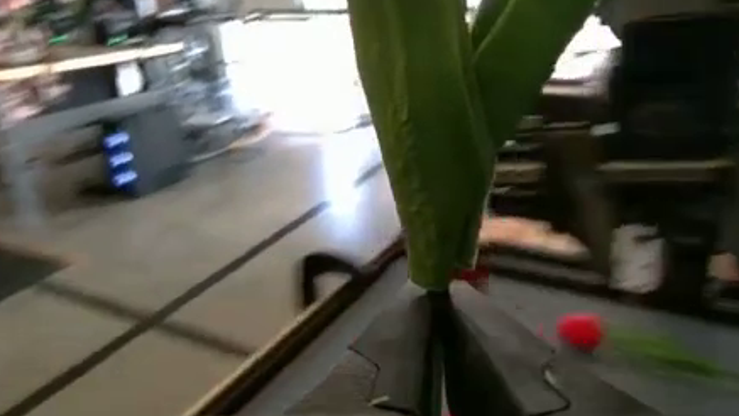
Question: What's the straight distance from point column 124, row 257 over to point column 66, row 164? [metres] Just the number.
Answer: 1.29

Question: Depth reading at point column 284, row 279? [metres] Just the number.
Answer: 2.52

Question: Give the range difference of point column 66, row 164 relative to point column 124, row 257. [metres] Just the number.
Answer: 0.88

